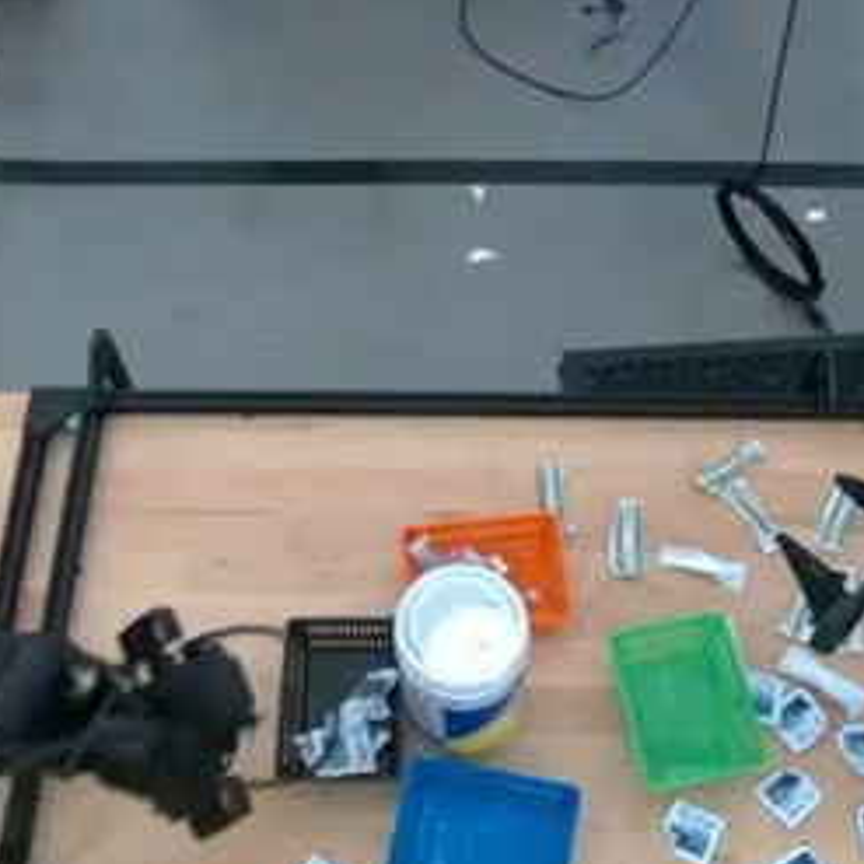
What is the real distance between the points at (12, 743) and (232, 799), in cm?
17.8
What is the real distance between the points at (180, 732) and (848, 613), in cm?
51.7
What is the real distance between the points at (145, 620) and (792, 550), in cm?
53.2
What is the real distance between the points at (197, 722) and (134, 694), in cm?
5.1
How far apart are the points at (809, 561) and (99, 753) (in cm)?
57.4
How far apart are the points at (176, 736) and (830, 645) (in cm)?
51.2
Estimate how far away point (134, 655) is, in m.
0.88
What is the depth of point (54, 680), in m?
0.72
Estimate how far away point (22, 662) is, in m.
0.72
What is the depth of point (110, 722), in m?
0.74
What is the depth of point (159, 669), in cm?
87.8
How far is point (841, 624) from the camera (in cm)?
88.0
